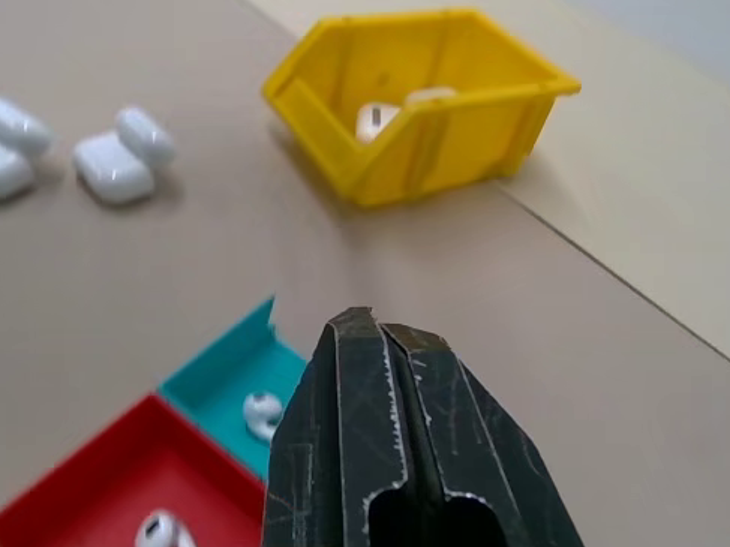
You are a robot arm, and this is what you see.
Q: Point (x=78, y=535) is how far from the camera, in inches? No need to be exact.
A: 8 inches
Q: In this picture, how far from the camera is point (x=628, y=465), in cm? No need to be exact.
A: 28 centimetres
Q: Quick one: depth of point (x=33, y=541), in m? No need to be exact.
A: 0.20 metres
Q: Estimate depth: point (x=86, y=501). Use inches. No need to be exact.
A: 8 inches
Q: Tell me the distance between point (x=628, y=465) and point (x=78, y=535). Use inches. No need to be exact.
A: 9 inches
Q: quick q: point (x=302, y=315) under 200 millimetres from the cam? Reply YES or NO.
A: NO
